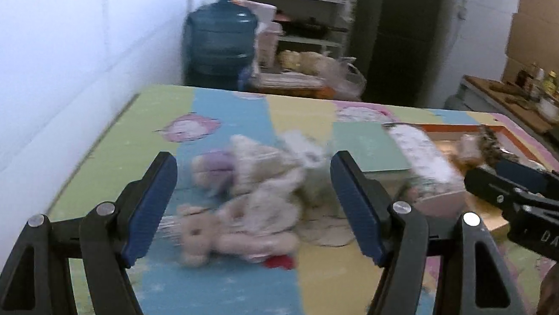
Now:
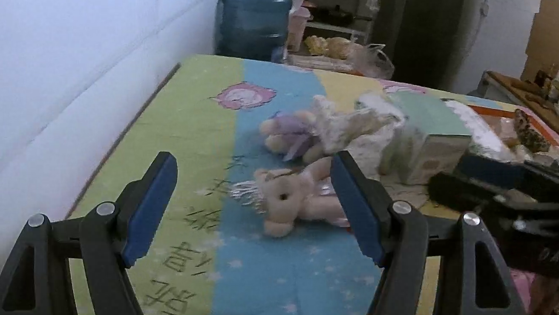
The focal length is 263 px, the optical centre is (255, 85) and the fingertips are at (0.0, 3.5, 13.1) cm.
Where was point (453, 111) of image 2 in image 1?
[397, 139]
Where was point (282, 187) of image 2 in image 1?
[194, 224]
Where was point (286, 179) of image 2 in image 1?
[198, 217]
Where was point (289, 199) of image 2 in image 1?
[201, 235]
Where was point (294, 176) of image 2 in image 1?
[207, 214]
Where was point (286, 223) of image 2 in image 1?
[200, 256]
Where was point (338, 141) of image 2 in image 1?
[248, 183]
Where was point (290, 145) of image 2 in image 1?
[214, 182]
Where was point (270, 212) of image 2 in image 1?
[185, 245]
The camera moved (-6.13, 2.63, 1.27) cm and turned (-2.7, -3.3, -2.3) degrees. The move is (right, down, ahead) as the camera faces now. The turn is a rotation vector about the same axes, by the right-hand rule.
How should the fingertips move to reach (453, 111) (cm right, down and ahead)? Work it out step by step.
In image 1: (397, 139)
Lens distortion: too large to triangulate
Depth by eye ≈ 23.4 cm
Right of the camera ≈ 22.5 cm
Down from the camera ≈ 2.9 cm
From the fingertips = (right, down, depth) - fingertips = (22.5, 2.9, 23.4) - (0.0, 3.5, 13.1) = (22.5, -0.6, 10.3) cm
Between the fingers? no
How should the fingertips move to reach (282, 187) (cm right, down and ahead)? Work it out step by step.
In image 1: (194, 224)
Lens distortion: too large to triangulate
Depth by eye ≈ 17.9 cm
Right of the camera ≈ 1.9 cm
Down from the camera ≈ 7.3 cm
From the fingertips = (right, down, depth) - fingertips = (1.9, 7.3, 17.9) - (0.0, 3.5, 13.1) = (1.9, 3.8, 4.8) cm
Between the fingers? no
